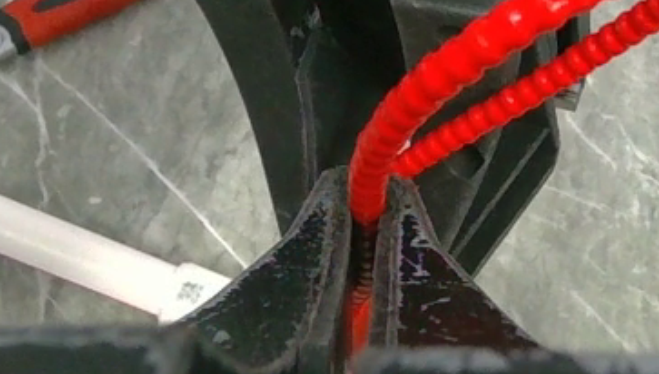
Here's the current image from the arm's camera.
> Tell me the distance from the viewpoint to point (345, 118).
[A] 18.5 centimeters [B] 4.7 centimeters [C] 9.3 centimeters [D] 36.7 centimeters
A
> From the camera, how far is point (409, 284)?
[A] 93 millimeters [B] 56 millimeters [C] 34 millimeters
A
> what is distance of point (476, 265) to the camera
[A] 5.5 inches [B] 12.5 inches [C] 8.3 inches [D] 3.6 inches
C
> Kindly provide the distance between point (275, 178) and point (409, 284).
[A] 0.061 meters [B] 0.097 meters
B
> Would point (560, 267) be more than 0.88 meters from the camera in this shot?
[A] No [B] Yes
A
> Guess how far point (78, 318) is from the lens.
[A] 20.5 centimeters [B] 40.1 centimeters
B
